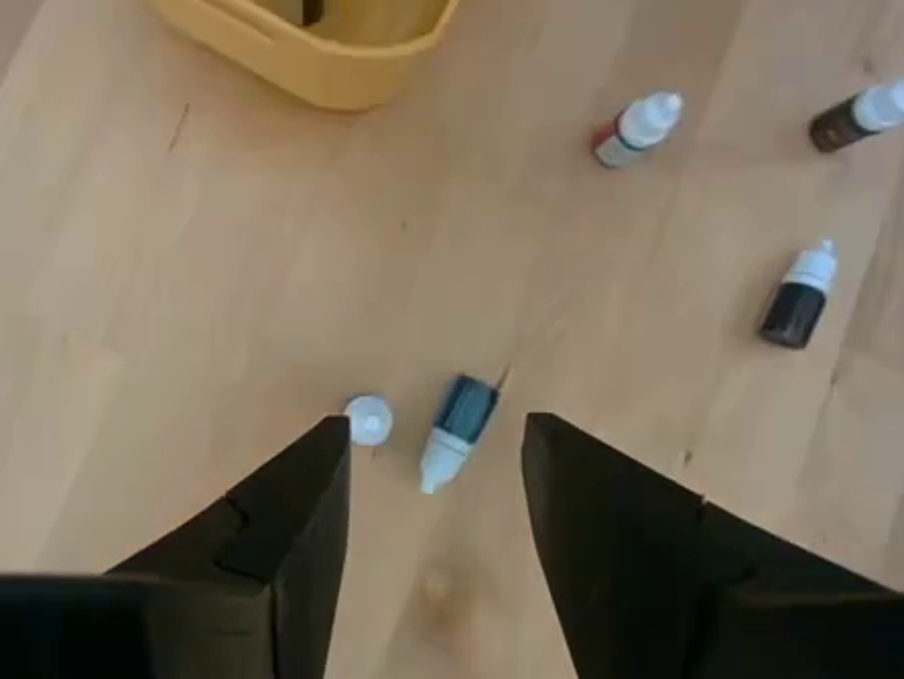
To line the gripper up with the white-capped bottle at pixel [642, 127], it should move 10.0 cm right and 4.3 cm up.
Counting only the direction the gripper points, the white-capped bottle at pixel [642, 127] is ahead of the jaw tips by 16.8 cm.
